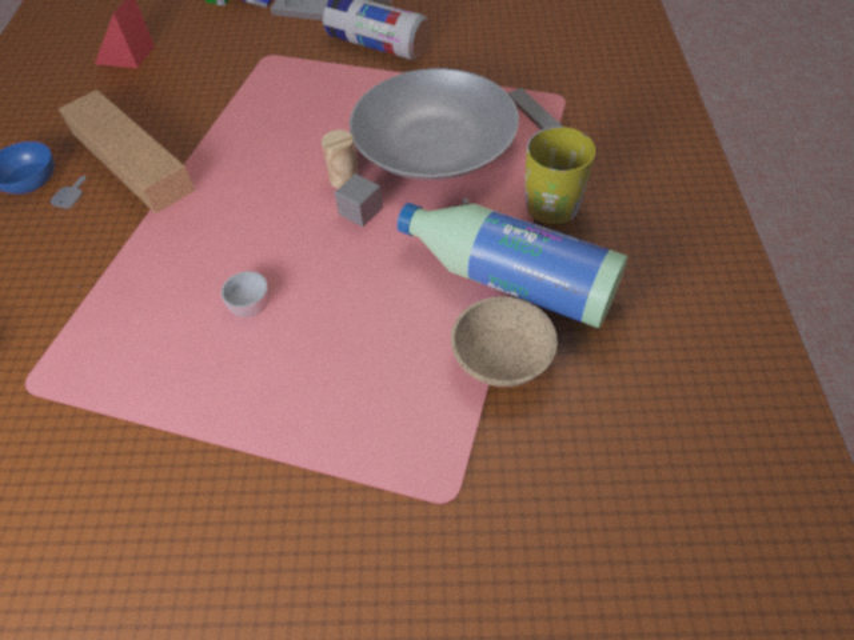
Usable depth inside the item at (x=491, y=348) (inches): 0.8 in
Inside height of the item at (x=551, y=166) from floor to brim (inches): 2.7 in
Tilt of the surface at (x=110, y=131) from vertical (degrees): 90 deg
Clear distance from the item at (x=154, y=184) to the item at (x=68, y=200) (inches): 1.0 in
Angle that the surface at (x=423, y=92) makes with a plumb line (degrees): 50 deg
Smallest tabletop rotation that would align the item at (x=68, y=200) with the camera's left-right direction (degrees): 72 deg
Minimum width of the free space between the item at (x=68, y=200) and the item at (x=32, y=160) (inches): 0.7 in
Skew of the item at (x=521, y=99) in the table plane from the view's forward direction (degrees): 25 deg
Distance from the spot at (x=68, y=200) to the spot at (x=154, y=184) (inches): 4.6 in
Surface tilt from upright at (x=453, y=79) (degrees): 37 deg
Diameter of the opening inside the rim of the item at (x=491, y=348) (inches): 3.2 in
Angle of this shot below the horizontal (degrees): 54 deg
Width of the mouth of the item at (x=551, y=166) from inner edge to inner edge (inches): 2.4 in
